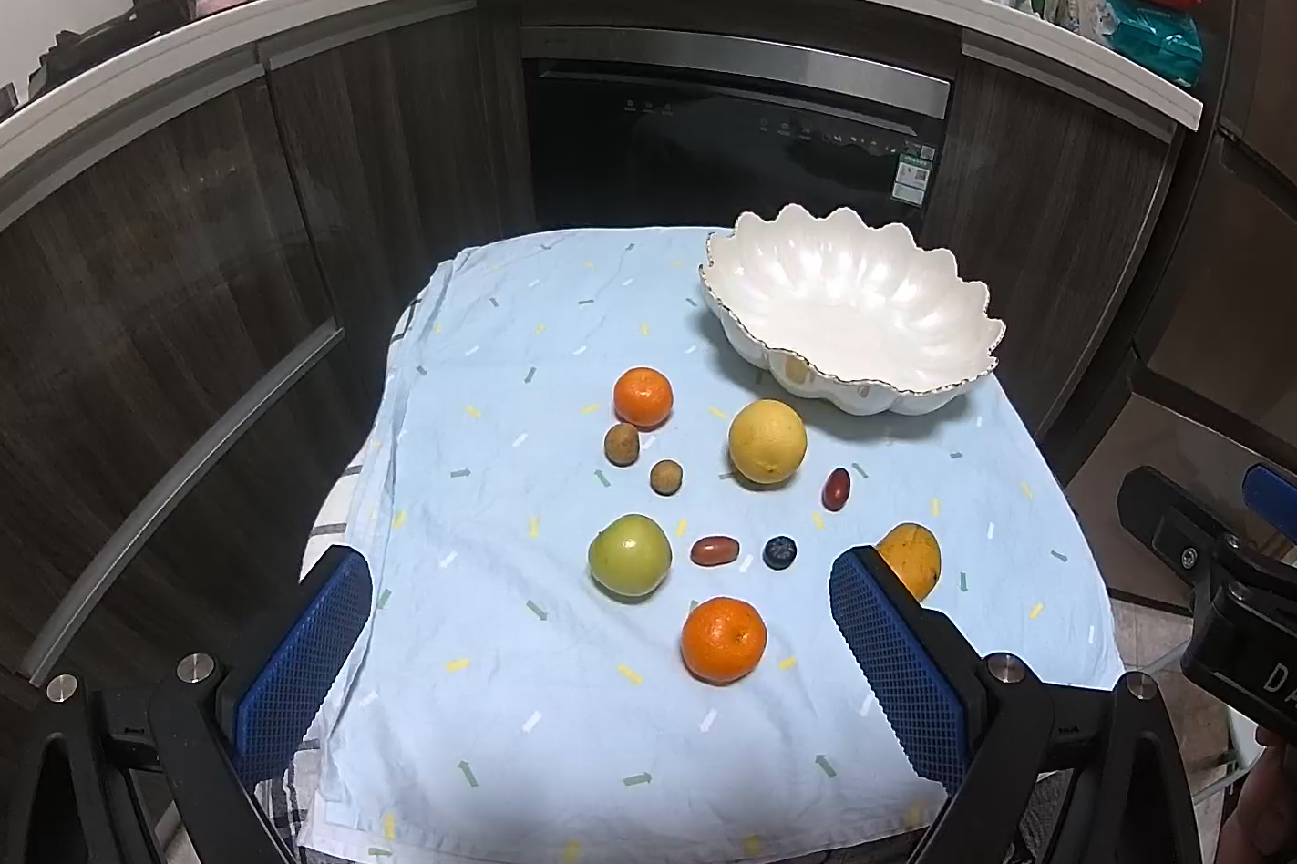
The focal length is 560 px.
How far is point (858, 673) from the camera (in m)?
0.271
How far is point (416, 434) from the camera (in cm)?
41.6
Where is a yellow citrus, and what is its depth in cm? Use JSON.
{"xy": [766, 442], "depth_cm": 35.3}
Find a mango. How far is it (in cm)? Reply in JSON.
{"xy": [912, 558], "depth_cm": 29.0}
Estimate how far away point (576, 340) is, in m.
0.496
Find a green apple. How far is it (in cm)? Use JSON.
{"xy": [630, 556], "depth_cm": 29.9}
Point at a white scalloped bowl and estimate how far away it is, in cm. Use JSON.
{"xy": [853, 319], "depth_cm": 50.4}
